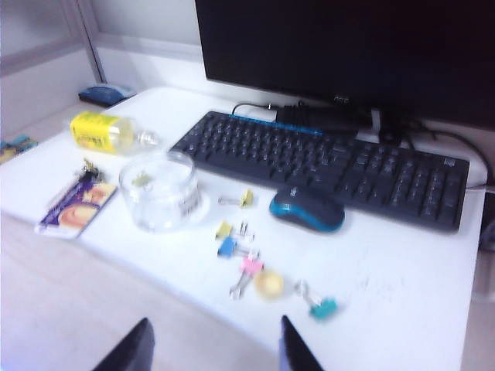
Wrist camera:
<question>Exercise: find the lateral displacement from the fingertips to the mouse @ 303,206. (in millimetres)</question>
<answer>Probably 67 millimetres right.</answer>
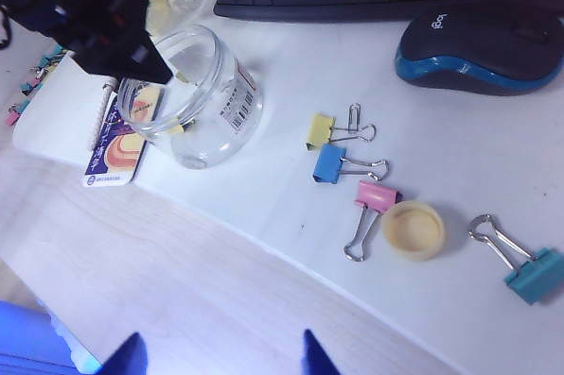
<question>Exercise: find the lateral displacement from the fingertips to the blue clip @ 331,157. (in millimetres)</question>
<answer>Probably 49 millimetres right.</answer>
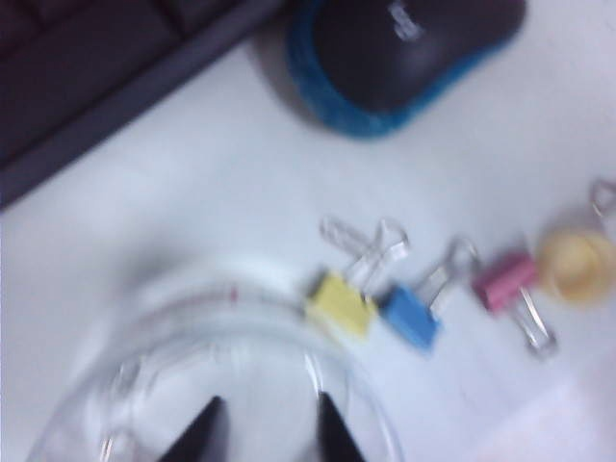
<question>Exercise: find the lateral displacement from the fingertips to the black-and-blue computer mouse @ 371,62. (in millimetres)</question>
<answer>Probably 25 millimetres right.</answer>
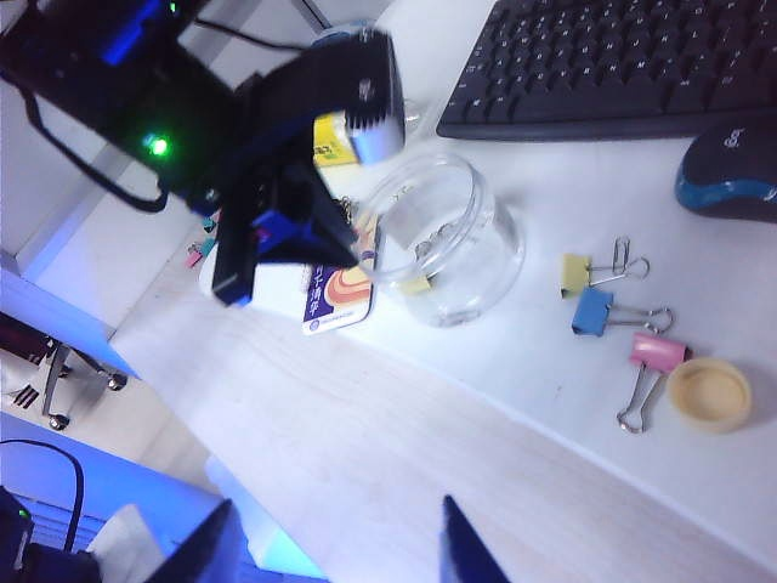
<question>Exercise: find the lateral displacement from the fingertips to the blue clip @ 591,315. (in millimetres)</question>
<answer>Probably 113 millimetres right.</answer>
